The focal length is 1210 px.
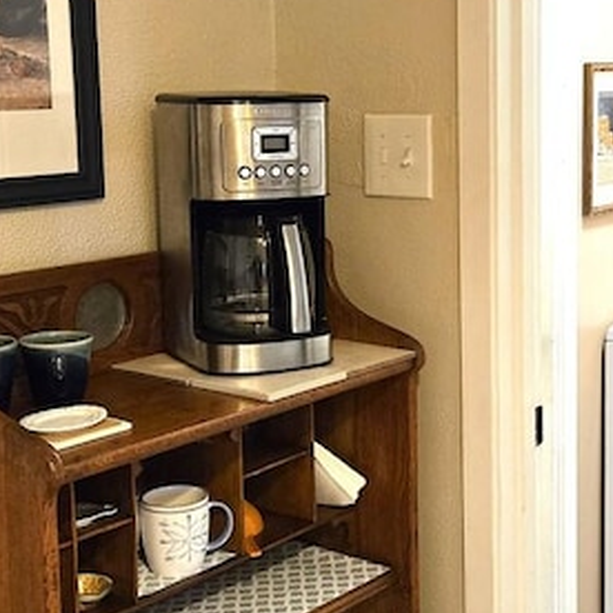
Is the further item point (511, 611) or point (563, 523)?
point (563, 523)

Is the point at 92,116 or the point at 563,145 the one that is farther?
the point at 563,145

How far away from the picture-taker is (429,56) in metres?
1.75

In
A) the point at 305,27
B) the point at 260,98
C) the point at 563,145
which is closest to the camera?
the point at 260,98

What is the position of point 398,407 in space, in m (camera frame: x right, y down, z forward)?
(0.14, 0.15, 1.77)

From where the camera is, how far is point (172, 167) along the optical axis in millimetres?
1706

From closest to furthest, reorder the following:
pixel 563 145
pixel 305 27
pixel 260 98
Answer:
1. pixel 260 98
2. pixel 305 27
3. pixel 563 145

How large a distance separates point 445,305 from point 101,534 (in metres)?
0.62

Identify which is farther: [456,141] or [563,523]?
[563,523]

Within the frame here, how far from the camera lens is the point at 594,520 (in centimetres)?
304

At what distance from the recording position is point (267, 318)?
165 centimetres

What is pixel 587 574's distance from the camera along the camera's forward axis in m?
3.05

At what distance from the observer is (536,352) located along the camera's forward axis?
1795 mm

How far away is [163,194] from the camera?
69.1 inches

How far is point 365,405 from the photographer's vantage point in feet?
5.98

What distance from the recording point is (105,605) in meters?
1.47

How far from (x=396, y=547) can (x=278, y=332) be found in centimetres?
39

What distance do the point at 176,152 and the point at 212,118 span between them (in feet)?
0.38

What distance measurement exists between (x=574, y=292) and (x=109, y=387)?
4.69 feet

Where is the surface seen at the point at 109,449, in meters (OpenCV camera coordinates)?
(-0.21, 0.16, 1.35)

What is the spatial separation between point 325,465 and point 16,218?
543 mm

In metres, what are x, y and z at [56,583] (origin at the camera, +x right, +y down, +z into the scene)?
(-0.26, 0.29, 1.30)

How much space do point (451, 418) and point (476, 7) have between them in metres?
0.60
